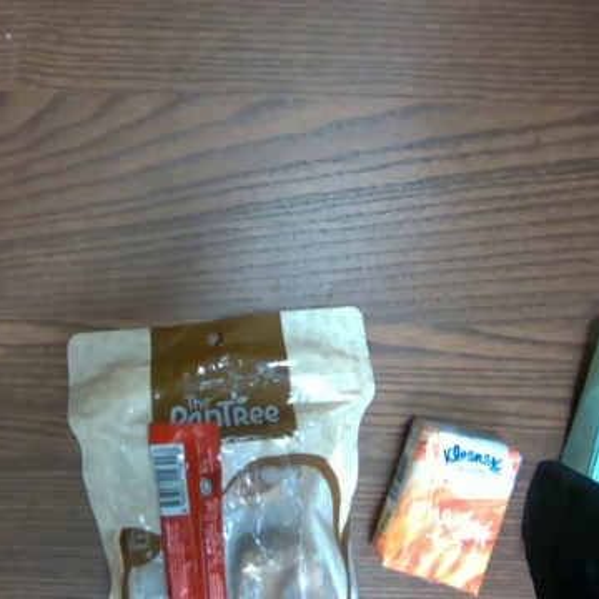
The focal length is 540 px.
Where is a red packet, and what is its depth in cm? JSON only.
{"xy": [183, 443], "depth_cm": 25.3}
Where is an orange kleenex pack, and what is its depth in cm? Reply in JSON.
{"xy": [456, 471], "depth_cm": 26.3}
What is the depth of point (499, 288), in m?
0.29
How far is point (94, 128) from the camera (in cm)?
28.5
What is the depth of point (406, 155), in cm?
28.9
